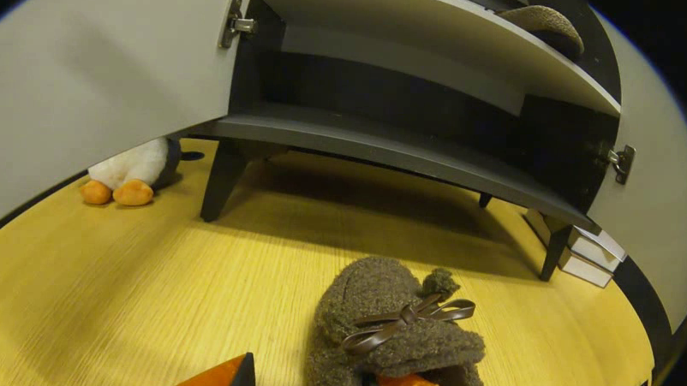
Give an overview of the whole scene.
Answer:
A dark cabinet on short legs stands on a yellowish wood-grain surface with its pale doors open, and its lower compartment looks empty. A fuzzy brown item with a ribbon bow lies in front, and a white plush toy with orange feet is partly hidden behind the left door. On the right, some book-like or box-like items are stacked behind a cabinet leg.
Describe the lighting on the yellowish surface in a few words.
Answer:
Warm, with shadow under the cabinet.
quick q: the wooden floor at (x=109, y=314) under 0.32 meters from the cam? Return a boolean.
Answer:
true
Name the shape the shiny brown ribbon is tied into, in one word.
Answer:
Bow
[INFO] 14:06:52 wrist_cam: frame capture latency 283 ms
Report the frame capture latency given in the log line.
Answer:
The frame capture latency was 283 ms.
